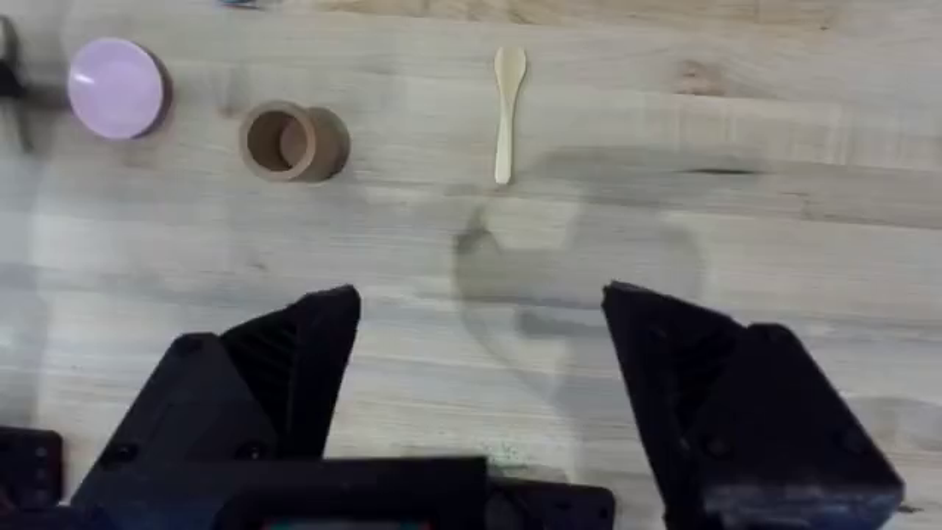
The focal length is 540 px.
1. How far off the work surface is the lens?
about 17.5 inches
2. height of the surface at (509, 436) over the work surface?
about 0.0 inches
